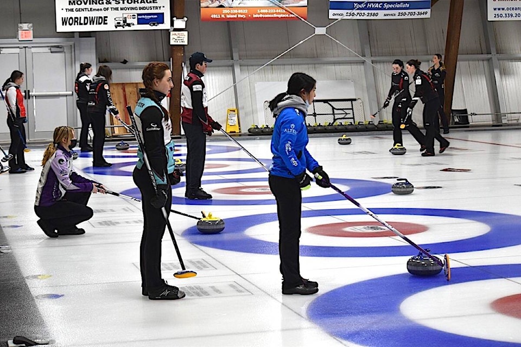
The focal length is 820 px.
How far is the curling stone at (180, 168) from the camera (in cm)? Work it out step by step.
Opposite edges: (180, 158), (180, 175)
Physical size ≈ 26.6 cm
Size in pixels = 175 - 158 = 17 px
Depth = focal length × physical size / size in pixels = 820 × 26.6 / 17 = 1283.1 cm
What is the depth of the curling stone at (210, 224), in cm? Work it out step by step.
Opposite edges: (196, 224), (225, 224)
Physical size ≈ 27.9 cm
Size in pixels = 225 - 196 = 29 px
Depth = focal length × physical size / size in pixels = 820 × 27.9 / 29 = 788.9 cm
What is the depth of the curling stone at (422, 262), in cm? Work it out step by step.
Opposite edges: (406, 267), (442, 267)
Physical size ≈ 25.7 cm
Size in pixels = 442 - 406 = 36 px
Depth = focal length × physical size / size in pixels = 820 × 25.7 / 36 = 585.4 cm
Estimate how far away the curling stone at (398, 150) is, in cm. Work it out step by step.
Opposite edges: (389, 150), (406, 150)
Physical size ≈ 35.5 cm
Size in pixels = 406 - 389 = 17 px
Depth = focal length × physical size / size in pixels = 820 × 35.5 / 17 = 1712.4 cm
